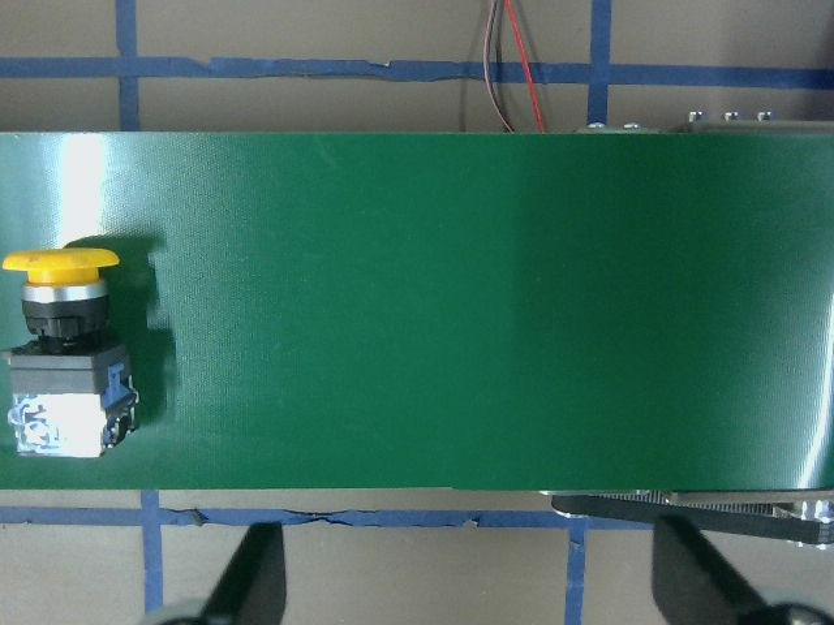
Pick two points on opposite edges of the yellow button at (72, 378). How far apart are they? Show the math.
Actual size ≈ 8.1 cm
Opposite edges: (68, 249), (75, 457)
Size in the image = √((75 - 68)² + (457 - 249)²) = 208 px
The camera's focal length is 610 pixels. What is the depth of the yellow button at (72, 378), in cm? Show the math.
Depth = focal length × actual size / size in the image = 610 × 8.1 / 208 = 23.8 cm
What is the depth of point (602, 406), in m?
0.26
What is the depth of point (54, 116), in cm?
30.5
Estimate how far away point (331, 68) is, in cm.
30.3
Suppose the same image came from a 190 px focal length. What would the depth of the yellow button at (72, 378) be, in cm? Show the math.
Depth = focal length × actual size / size in the image = 190 × 8.1 / 208 = 7.4 cm
